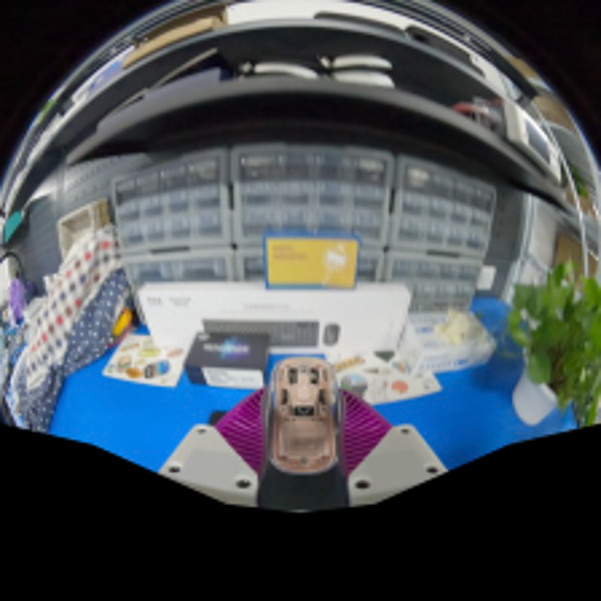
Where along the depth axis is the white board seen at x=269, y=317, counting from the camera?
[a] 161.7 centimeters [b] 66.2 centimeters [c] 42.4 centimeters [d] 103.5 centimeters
[c] 42.4 centimeters
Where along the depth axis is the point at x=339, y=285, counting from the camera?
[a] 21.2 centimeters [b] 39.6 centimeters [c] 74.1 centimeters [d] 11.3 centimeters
[b] 39.6 centimeters
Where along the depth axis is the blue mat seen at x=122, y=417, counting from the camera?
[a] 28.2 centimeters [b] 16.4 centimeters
[a] 28.2 centimeters
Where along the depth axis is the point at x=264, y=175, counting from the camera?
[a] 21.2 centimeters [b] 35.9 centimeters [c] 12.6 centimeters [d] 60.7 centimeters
[b] 35.9 centimeters
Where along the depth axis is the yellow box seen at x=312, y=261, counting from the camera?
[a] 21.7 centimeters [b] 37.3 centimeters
[b] 37.3 centimeters
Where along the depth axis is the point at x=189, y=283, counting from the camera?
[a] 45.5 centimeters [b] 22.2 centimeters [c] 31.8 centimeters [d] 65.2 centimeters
[a] 45.5 centimeters
